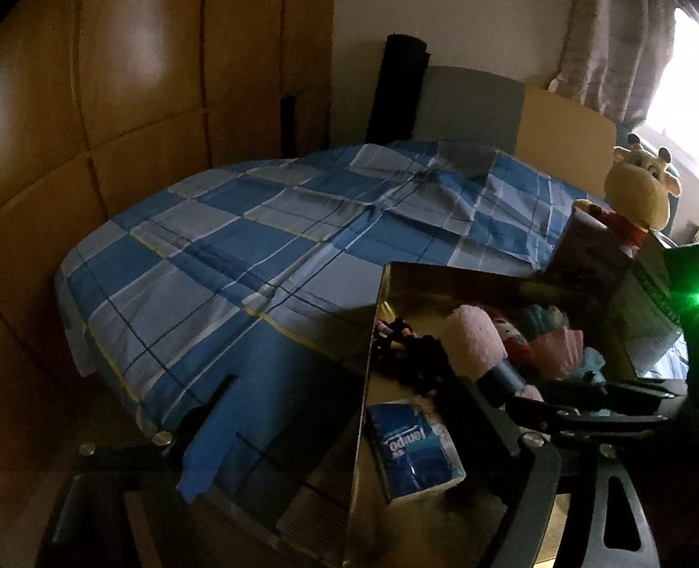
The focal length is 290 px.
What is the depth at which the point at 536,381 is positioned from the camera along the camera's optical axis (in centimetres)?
21.4

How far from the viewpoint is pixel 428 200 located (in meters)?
0.55

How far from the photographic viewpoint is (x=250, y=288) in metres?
0.33

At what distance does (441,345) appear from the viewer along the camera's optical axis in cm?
22.9

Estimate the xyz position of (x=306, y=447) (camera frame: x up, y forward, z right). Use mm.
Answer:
(-124, 196, -33)

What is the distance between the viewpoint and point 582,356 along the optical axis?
197 millimetres

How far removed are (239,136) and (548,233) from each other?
963 mm

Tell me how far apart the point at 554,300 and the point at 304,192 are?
1.537 feet

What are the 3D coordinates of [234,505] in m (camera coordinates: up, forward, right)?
(-0.158, 0.153, -0.083)

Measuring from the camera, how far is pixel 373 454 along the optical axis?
0.606ft

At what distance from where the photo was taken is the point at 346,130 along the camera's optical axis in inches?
52.16

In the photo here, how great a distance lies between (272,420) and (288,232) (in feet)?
0.96

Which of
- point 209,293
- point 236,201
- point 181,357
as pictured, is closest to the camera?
point 181,357

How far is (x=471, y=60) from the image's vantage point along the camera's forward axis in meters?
0.88

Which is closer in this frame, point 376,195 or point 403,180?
point 376,195

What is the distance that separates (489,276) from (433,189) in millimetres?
338

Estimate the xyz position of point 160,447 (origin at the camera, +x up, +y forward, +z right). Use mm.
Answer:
(-46, 62, -55)

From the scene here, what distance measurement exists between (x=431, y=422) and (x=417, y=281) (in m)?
0.16

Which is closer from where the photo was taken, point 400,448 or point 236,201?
point 400,448

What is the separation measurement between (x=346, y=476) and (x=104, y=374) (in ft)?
0.92

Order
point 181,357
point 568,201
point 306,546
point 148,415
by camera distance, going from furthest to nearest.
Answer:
point 568,201, point 181,357, point 148,415, point 306,546

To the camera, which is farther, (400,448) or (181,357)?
(181,357)

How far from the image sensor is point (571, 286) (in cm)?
31.7
